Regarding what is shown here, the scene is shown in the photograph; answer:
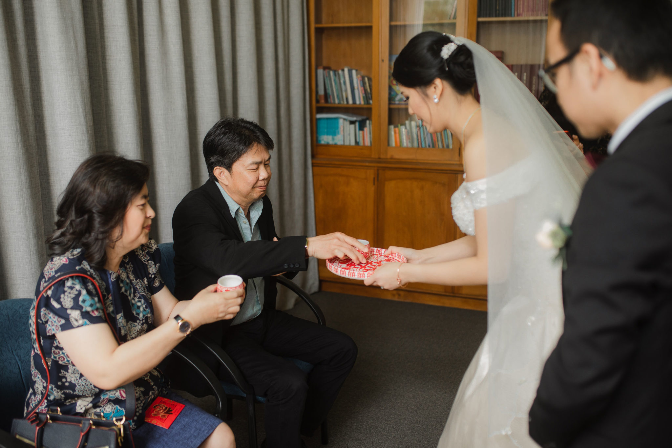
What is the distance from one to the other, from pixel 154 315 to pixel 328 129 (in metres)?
2.52

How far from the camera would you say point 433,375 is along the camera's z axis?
2.75 meters

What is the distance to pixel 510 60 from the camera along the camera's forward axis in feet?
11.7

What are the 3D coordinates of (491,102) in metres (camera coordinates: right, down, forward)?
(0.46, -0.36, 1.47)

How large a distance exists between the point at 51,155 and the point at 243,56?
1.41 metres

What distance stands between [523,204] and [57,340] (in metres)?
1.27

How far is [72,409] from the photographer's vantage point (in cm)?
132

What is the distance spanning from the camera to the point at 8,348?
4.58ft

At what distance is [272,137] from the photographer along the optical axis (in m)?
3.34

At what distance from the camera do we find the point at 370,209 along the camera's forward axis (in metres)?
3.73

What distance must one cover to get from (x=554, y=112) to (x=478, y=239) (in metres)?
1.39

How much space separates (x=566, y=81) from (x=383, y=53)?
9.17 ft

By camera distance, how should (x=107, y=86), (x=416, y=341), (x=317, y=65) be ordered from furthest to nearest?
(x=317, y=65), (x=416, y=341), (x=107, y=86)

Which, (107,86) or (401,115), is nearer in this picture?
(107,86)

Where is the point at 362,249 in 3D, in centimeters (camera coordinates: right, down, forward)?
(10, 10, 191)

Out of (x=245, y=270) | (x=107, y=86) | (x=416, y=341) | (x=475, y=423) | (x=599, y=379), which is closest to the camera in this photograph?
(x=599, y=379)

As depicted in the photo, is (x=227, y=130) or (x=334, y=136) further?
(x=334, y=136)

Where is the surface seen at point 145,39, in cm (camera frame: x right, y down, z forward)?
(-89, -86, 232)

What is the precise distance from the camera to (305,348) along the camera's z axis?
2.01 metres

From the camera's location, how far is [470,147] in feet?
5.08

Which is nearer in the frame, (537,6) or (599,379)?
(599,379)

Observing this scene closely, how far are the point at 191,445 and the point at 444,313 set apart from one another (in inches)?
98.0

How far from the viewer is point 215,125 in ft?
6.59
